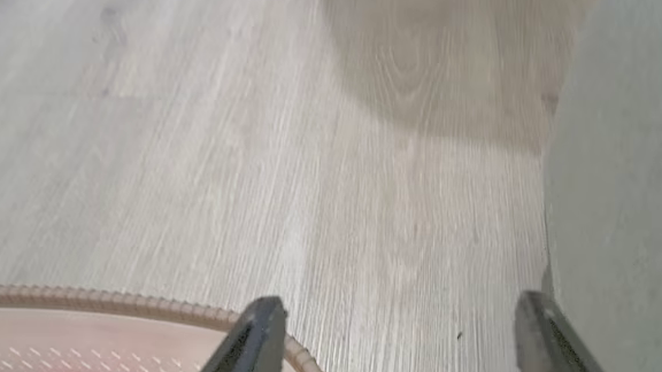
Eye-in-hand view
camera depth of the point at column 139, row 214: 543 mm
viewer distance to the point at column 415, row 274: 476 mm
the point at column 309, row 276–the point at column 600, row 330 distance: 270 mm
nearer item, the point at column 139, row 371 vs the point at column 309, row 276: The point at column 139, row 371
